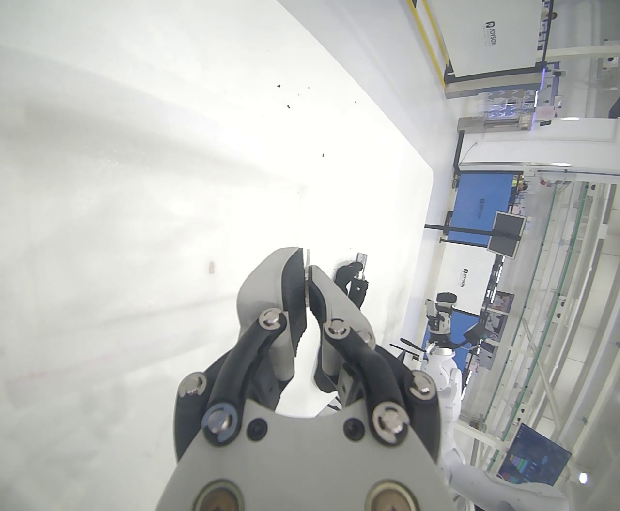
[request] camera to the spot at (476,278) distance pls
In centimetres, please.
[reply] About 405.8 centimetres
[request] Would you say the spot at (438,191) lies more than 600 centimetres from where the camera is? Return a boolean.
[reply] False
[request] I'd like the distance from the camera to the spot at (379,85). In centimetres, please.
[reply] About 181.3 centimetres
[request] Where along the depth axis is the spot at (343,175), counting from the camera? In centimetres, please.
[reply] About 35.6 centimetres
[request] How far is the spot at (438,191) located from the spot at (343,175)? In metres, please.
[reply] About 4.077 metres
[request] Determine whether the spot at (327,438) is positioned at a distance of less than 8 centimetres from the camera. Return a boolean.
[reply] True
